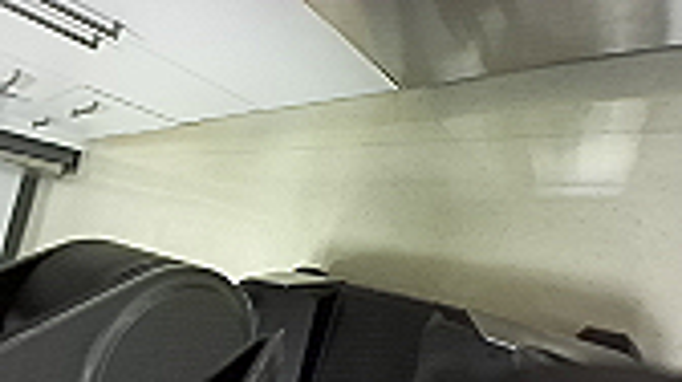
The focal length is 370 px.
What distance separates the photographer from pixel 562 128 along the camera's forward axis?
689 mm

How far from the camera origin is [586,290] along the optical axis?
2.034 feet

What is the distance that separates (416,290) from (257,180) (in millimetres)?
646

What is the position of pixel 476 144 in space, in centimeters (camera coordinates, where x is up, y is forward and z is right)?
(9.9, 77.8, 29.0)

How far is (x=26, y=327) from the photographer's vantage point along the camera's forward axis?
19.4 centimetres

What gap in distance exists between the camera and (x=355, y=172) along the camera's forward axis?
3.128 ft

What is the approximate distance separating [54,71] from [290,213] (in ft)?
2.605

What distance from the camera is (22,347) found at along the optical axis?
0.611ft

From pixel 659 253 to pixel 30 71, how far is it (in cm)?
156.4

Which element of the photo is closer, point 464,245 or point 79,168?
point 464,245

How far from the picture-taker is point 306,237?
100.7 centimetres

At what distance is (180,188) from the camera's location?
149.7cm

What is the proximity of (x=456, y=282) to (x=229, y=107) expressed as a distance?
0.830 metres

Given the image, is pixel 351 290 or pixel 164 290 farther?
pixel 351 290

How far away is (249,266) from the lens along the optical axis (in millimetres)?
1126

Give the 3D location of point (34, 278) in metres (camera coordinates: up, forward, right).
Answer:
(-0.059, 0.248, -0.207)

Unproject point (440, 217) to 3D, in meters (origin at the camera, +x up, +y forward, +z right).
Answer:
(-0.057, 0.793, 0.216)

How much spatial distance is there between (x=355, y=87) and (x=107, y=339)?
729mm

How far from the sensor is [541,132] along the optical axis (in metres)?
0.709

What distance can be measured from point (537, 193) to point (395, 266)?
1.076 feet

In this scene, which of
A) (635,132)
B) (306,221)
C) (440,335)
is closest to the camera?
(440,335)

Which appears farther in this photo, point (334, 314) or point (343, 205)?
point (343, 205)

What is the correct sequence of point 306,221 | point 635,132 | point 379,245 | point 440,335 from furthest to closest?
point 306,221, point 379,245, point 635,132, point 440,335
